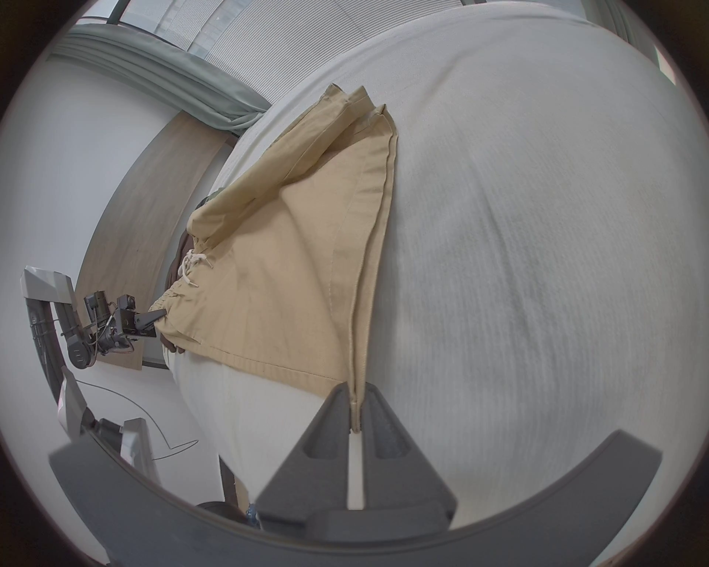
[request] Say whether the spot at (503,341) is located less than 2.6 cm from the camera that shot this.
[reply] No
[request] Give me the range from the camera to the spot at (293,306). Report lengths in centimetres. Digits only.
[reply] 14.0
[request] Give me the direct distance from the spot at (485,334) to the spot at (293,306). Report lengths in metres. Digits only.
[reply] 0.123
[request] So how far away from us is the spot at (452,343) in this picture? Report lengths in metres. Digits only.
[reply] 0.077
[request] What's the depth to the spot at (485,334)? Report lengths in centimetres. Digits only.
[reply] 6.9
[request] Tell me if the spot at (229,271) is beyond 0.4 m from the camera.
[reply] No
